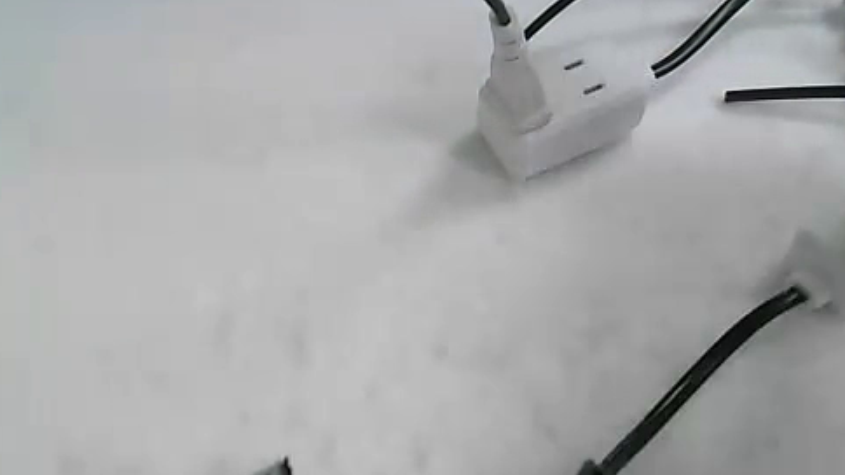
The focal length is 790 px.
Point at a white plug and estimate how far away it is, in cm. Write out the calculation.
Location: (552, 107)
Endpoints: (522, 179), (575, 51)
Span in the image = √((575 − 522)² + (179 − 51)²) = 139 px
Real span ≈ 4.6 cm
Distance = focal length × real span ÷ span in the image = 790 × 4.6 ÷ 139 = 26.1 cm
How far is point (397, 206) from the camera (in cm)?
26.4
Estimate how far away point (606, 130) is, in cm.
26.0
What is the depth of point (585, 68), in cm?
25.7
